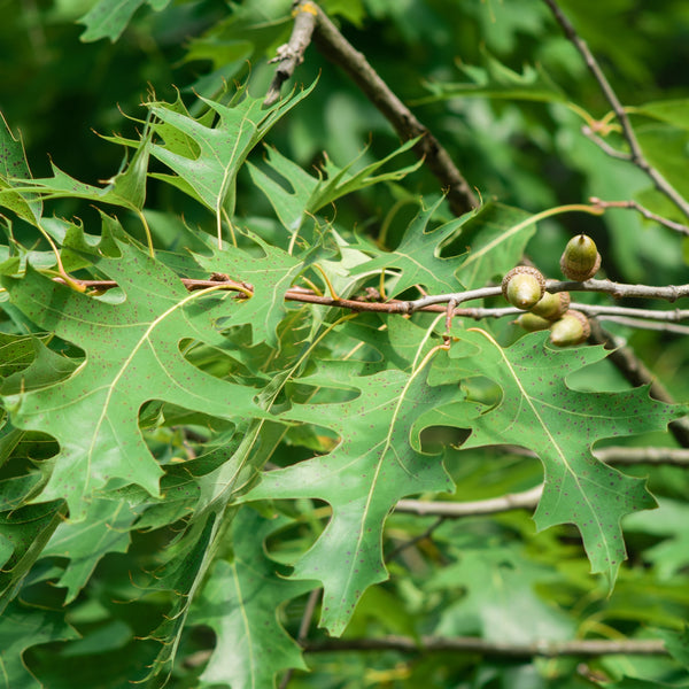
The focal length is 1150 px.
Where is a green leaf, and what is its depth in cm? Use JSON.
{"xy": [360, 475], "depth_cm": 43.8}
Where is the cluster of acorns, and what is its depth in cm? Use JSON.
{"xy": [558, 302], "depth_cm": 50.9}
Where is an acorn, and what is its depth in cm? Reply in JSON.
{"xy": [580, 258], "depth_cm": 48.0}
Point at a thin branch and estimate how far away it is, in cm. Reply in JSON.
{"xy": [494, 647], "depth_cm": 68.2}
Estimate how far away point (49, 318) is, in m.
0.426
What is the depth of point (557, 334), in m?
0.510
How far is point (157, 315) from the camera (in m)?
0.442
